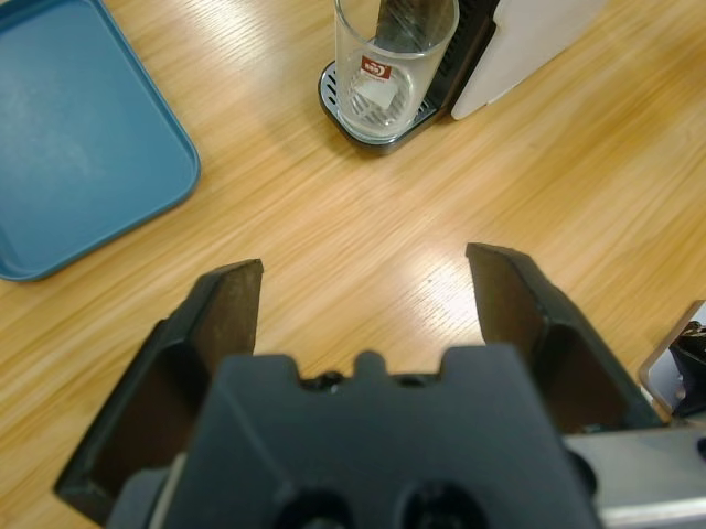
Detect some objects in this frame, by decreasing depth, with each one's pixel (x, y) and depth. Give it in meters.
- blue tray: [91, 150], 0.254 m
- black and white coffee machine: [494, 45], 0.213 m
- clear drinking glass: [389, 53], 0.177 m

